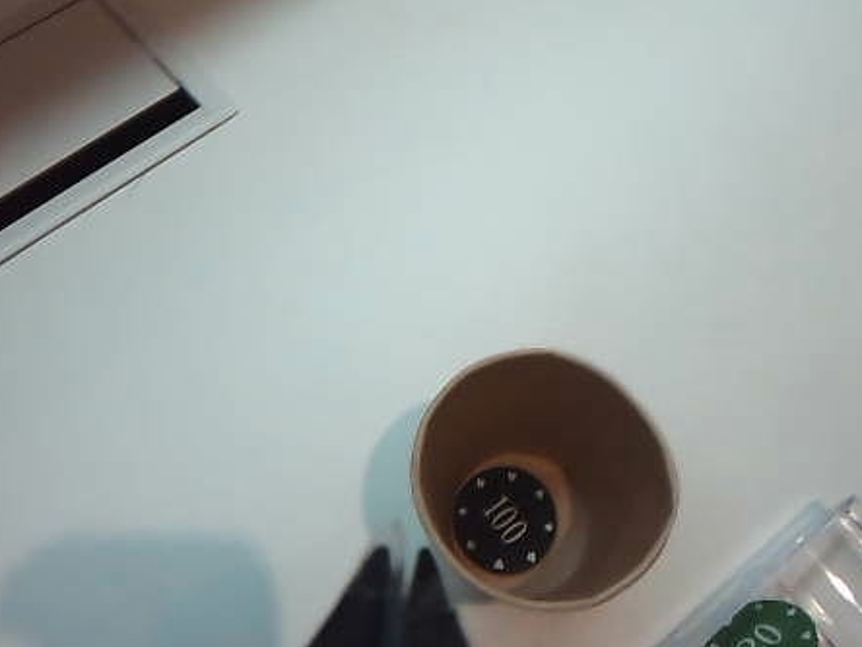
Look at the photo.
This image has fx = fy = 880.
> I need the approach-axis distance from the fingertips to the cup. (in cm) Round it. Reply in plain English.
In the pointing direction, the distance still to close between the jaws and the cup is 18 cm.
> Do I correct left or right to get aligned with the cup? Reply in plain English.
In this image, the cup sits on the gripper's right.
